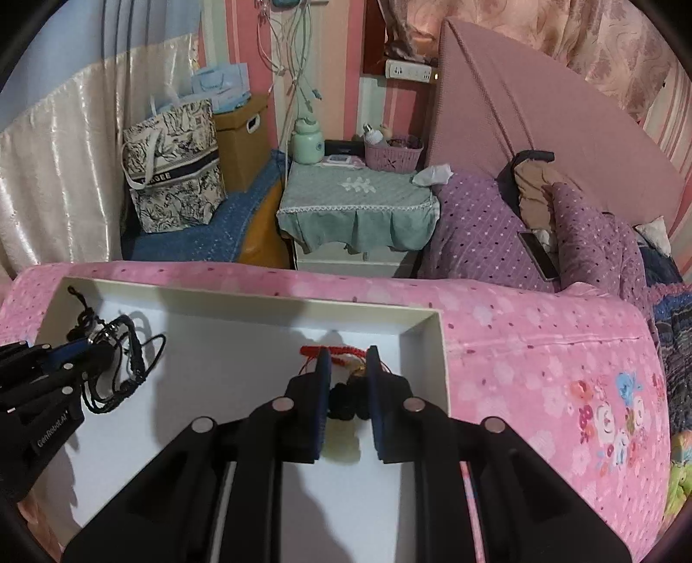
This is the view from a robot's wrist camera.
### Roughly how far is point (128, 274) from point (491, 175) in the actual scene? Answer in centimetres. No need to be exact. Digits only.
96

### Tell me the distance between point (182, 210) and point (497, 432). Answer in centimetres. No need to be exact. Digits only.
72

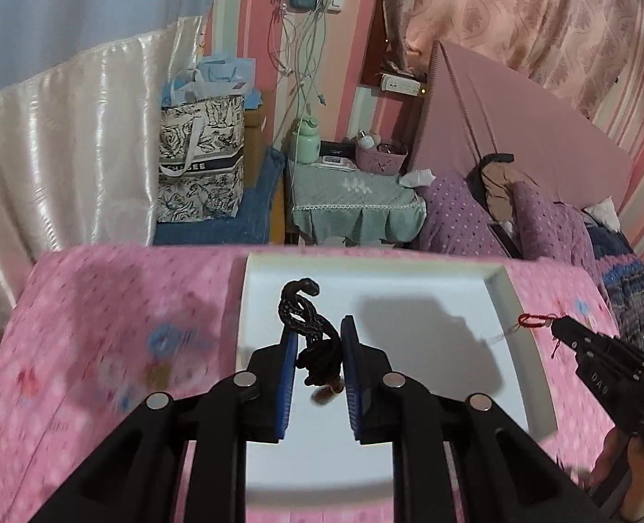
### Roughly how far is point (117, 388) from point (104, 130) in the actual scene? Answer in centimetres. No need to be exact. Digits only.
40

### Tell me the distance between point (461, 38) and point (393, 318). Answer in centimetres. No need to be exact. Digits only.
106

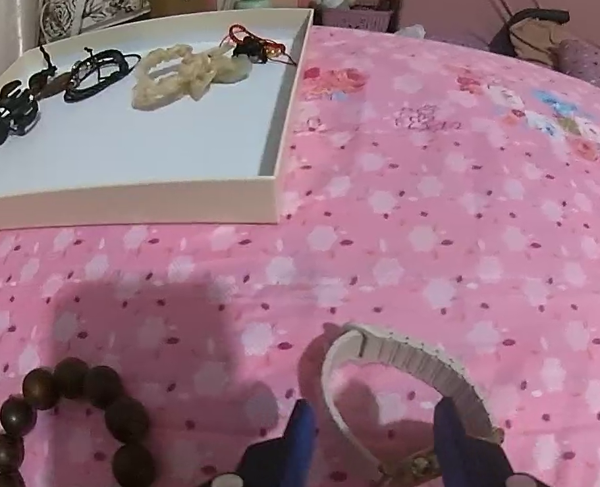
### Roughly how far is point (319, 475) from point (548, 25) in the actual scene? Answer in centimetres. No need to be exact. Digits only.
116

### Tell me the distance between point (210, 342) and point (578, 56). Answer in centimetres. No need to be exact. Digits only.
97

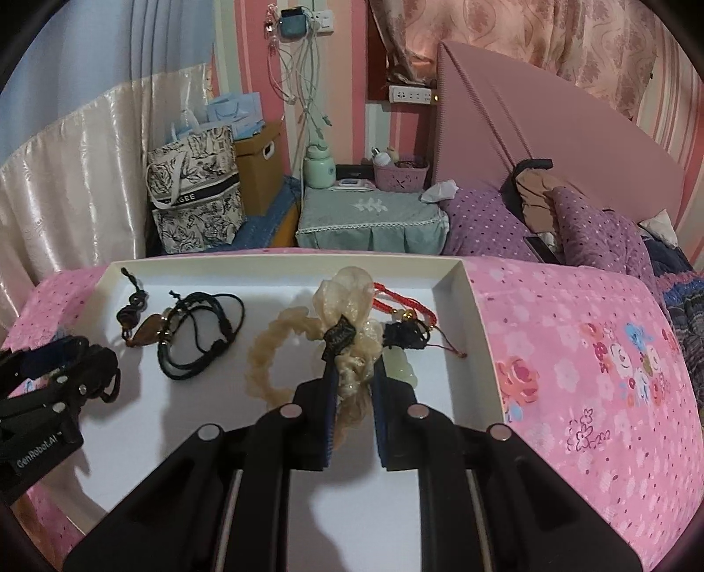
### Roughly how far is point (441, 216) from point (468, 418) in the actual scene? Answer in centimetres. No need to be exact. Digits only.
73

### Tell me the distance between point (491, 356) and point (526, 204). Answer in centimetres. No need to be exact. Digits only.
82

